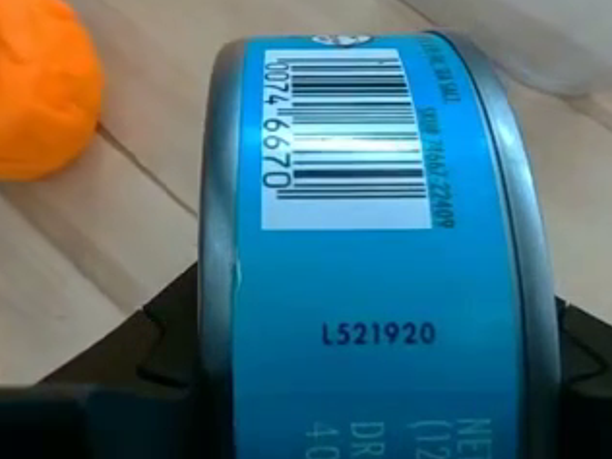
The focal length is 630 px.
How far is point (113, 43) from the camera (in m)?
0.259
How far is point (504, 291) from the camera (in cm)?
5.9
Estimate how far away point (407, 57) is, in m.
0.079
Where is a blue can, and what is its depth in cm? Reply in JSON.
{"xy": [372, 266], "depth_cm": 6.0}
